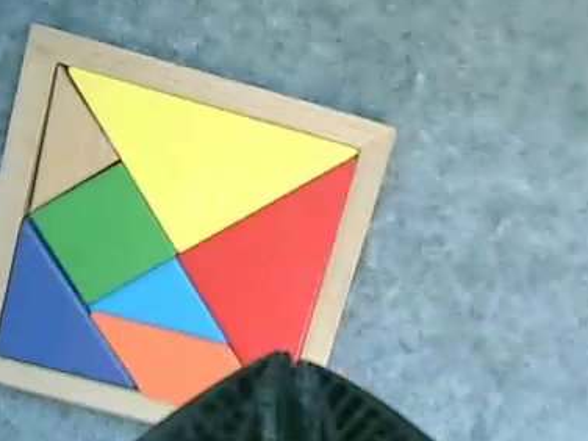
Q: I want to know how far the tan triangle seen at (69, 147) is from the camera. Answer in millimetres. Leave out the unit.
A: 235
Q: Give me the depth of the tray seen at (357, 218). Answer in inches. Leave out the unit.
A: 9.2
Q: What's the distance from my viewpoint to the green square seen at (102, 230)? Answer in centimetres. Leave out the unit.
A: 23.6
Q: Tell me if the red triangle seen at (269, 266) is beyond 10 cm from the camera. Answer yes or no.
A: yes
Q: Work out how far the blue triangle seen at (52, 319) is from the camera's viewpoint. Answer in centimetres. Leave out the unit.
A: 24.1
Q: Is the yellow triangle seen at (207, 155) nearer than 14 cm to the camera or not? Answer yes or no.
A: no
